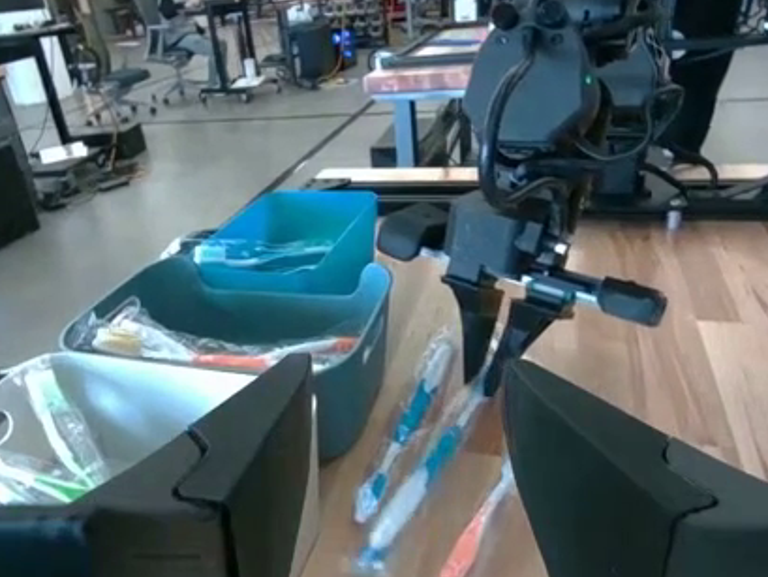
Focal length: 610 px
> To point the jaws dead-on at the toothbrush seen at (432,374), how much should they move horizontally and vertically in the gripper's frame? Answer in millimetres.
right by 45 millimetres and down by 152 millimetres
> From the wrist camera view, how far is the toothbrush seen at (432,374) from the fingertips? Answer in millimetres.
~334 millimetres
